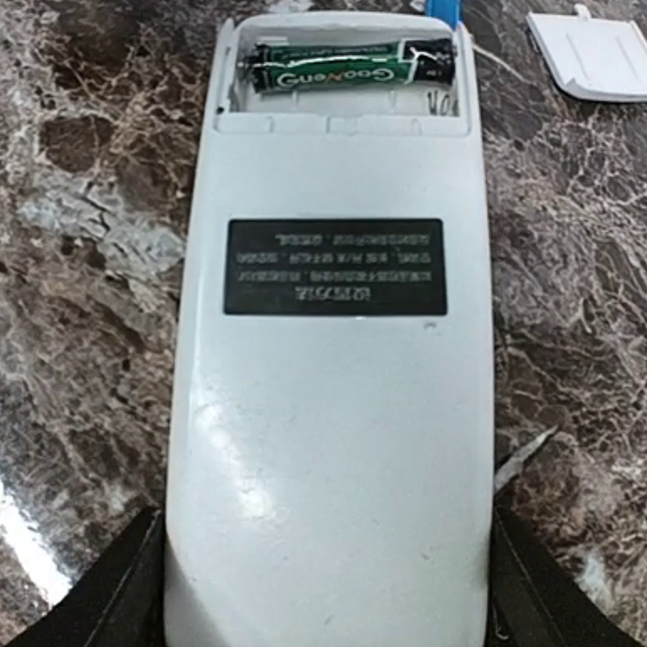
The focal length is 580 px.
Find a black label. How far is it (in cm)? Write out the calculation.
Pixel: (289, 266)
Edge pixels: (226, 267), (444, 267)
Span in the image = 444 - 226 = 218 px
Real span ≈ 3.7 cm
Distance from the camera = focal length * real span / span in the image = 580 * 3.7 / 218 = 9.8 cm
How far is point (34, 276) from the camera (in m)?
0.109
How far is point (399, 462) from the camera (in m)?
0.085
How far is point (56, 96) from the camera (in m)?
0.124
